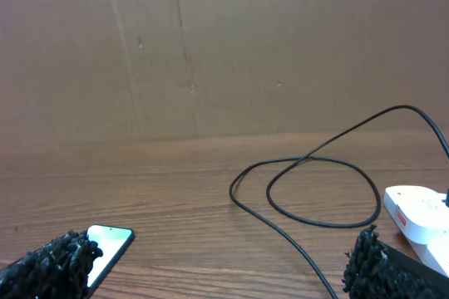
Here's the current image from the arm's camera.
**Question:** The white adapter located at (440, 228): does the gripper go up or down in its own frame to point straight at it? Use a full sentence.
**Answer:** For pointing at the white adapter located at (440, 228), the required vertical shift in the end effector's frame is down.

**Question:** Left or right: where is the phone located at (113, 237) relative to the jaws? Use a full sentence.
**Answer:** The side of the gripper that the phone located at (113, 237) is on is the left.

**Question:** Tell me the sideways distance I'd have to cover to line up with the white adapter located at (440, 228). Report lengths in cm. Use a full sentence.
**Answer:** The side offset from the fingertips to the white adapter located at (440, 228) works out to 20.9 centimetres right.

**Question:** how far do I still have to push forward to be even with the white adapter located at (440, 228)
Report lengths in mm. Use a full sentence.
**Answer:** Projected onto the approach axis, the distance from the fingertips to the white adapter located at (440, 228) comes to 132 millimetres.

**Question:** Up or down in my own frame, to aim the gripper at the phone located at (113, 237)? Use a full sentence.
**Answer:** To aim directly at the phone located at (113, 237), the end effector must shift, in its own frame, down.

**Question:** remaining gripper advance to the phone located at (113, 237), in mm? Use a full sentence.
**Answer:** For the fingertips to be even with the phone located at (113, 237), the arm must advance 203 millimetres.

